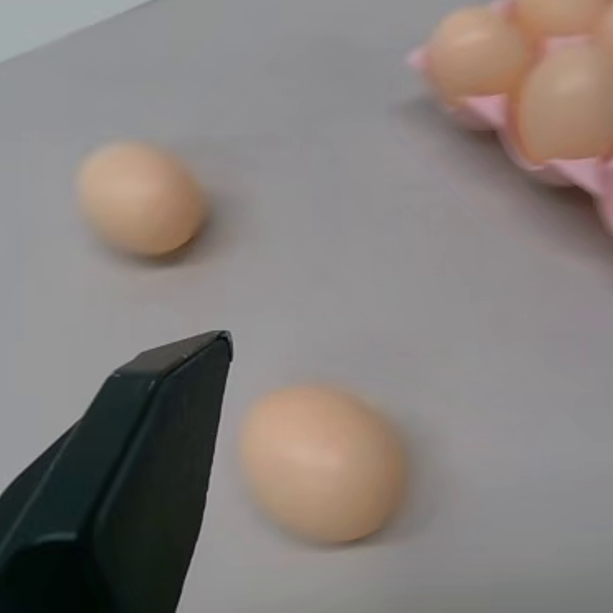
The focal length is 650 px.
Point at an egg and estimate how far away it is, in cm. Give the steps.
Position in the image: (324, 463)
Edges: (242, 465), (405, 465)
Apparent size = 405 - 242 = 163 px
True size: about 4.3 cm
Depth = focal length * true size / apparent size = 650 * 4.3 / 163 = 17.1 cm
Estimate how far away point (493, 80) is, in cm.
23.5
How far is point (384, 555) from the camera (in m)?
0.175
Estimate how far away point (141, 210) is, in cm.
21.1
